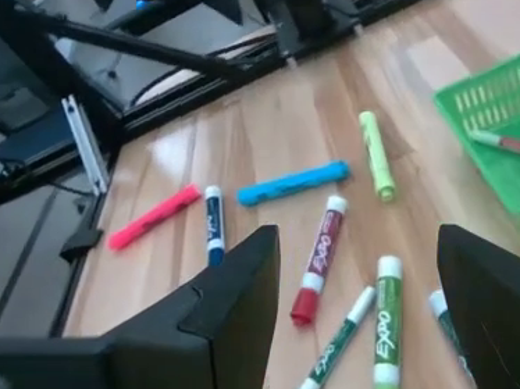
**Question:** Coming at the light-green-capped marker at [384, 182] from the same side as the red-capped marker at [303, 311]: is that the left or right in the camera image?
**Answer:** left

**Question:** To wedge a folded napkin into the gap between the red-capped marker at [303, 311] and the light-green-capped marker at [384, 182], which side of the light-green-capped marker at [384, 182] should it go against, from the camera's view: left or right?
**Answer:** left

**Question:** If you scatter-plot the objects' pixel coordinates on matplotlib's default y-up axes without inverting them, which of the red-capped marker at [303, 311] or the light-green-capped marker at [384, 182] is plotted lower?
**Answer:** the light-green-capped marker

